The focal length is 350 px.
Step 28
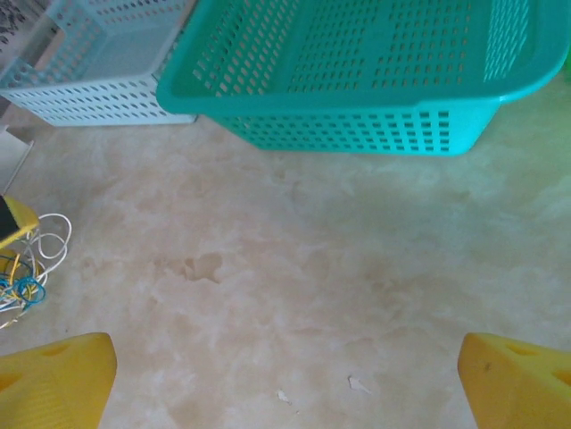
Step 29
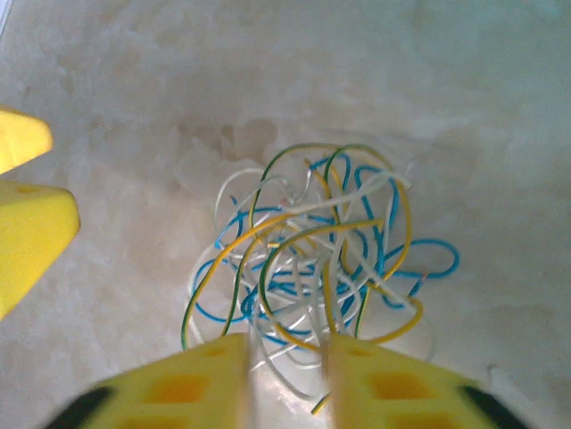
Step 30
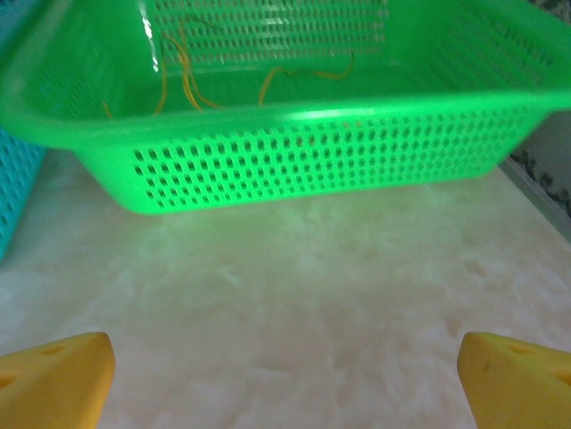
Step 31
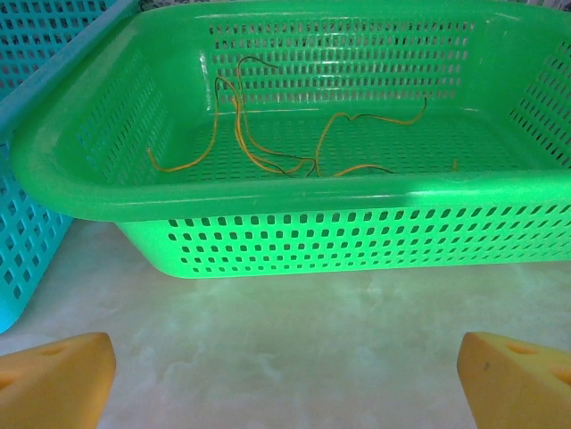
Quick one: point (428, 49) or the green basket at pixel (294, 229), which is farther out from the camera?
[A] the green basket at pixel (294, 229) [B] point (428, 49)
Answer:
B
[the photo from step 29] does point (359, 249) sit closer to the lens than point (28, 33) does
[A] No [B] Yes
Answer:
B
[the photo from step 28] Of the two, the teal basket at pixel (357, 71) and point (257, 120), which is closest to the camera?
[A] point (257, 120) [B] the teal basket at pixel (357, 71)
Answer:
A
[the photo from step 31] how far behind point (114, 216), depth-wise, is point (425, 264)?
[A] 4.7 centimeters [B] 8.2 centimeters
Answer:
B
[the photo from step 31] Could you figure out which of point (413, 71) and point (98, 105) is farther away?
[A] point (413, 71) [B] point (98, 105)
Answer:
A
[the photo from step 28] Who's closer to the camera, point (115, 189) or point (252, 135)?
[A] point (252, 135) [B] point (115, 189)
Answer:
A
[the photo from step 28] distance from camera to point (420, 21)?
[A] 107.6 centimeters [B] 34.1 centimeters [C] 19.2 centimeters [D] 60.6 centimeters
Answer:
B
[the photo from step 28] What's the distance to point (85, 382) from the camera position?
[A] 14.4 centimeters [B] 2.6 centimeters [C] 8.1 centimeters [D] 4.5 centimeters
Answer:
C
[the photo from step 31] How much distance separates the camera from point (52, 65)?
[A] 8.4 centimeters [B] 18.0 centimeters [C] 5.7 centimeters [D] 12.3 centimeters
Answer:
B
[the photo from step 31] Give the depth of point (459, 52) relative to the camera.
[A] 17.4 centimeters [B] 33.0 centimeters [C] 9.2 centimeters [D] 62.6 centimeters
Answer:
B
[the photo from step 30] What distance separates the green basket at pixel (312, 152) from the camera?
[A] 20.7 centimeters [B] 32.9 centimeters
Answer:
A
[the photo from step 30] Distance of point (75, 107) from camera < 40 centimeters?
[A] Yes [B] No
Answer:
A
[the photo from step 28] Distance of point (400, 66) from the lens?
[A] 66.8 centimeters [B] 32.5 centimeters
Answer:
B
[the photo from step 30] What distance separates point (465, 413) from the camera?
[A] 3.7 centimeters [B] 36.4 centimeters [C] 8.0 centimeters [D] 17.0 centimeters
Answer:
D
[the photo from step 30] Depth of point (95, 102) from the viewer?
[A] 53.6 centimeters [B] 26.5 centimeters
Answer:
B
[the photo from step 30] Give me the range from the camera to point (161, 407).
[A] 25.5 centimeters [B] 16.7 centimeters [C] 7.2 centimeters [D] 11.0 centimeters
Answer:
B
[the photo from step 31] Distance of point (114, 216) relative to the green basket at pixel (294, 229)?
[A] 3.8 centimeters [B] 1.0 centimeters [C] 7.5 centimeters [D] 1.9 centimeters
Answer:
C
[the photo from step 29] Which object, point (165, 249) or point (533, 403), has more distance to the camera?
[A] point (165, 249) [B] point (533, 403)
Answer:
A
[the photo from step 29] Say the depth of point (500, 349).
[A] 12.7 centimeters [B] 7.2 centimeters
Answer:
A
